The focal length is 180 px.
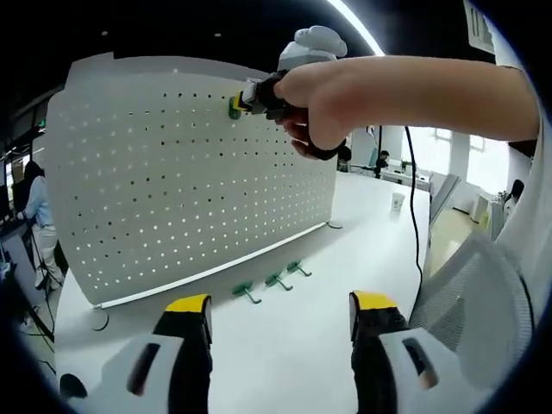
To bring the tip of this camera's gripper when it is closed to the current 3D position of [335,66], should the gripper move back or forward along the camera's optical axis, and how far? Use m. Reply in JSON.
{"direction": "back", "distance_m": 0.027}

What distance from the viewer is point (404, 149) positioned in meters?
4.233

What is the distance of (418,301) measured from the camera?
257 millimetres

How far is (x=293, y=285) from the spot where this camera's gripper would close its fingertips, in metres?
0.227

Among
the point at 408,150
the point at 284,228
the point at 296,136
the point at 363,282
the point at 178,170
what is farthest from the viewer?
the point at 408,150

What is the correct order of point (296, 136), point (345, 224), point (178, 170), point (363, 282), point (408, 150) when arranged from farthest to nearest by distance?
point (408, 150) > point (345, 224) > point (363, 282) > point (178, 170) > point (296, 136)

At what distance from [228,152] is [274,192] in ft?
0.482

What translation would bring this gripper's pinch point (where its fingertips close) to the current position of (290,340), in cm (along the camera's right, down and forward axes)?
(1.9, 13.4, 8.9)

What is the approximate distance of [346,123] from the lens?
119 millimetres

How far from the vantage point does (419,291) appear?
0.278 m

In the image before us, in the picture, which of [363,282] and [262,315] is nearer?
[262,315]

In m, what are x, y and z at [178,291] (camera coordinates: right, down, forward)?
(-0.189, 0.151, 0.279)

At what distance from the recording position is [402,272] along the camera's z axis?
1.135ft

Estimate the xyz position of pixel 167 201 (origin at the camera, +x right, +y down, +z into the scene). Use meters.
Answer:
(-0.175, -0.015, 0.249)

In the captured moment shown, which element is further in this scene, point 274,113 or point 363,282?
point 363,282

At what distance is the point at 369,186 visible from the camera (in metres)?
1.326

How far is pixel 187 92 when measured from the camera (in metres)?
0.213

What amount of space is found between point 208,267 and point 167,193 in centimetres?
17.1

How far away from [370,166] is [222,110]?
2.150 m

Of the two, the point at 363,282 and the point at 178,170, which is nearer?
the point at 178,170

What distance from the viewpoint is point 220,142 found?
284mm

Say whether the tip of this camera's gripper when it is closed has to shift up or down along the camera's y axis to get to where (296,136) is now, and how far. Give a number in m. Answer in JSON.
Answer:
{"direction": "up", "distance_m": 0.140}

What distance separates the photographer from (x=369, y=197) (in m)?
1.003

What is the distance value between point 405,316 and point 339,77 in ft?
1.187

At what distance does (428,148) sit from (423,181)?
2.536 meters

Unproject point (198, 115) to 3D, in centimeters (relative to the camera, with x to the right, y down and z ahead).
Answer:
(-12.8, -15.2, 24.1)

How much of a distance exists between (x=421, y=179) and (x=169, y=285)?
3.799m
